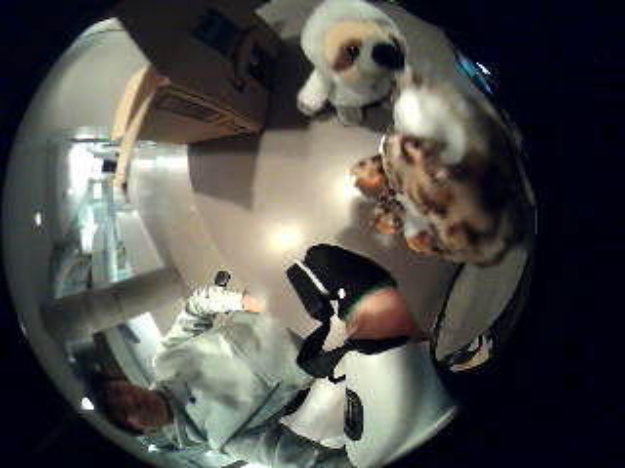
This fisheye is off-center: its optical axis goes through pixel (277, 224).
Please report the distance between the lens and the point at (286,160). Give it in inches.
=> It's about 7.5 inches away.
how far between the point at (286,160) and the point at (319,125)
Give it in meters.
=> They're about 0.062 meters apart.
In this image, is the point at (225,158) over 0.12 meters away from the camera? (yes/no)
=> yes
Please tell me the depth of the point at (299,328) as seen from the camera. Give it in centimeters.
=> It's roughly 22.3 centimeters from the lens.
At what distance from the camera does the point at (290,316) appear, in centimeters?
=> Estimated at 22.9 centimeters.
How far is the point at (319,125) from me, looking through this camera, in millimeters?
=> It's about 160 millimeters away.
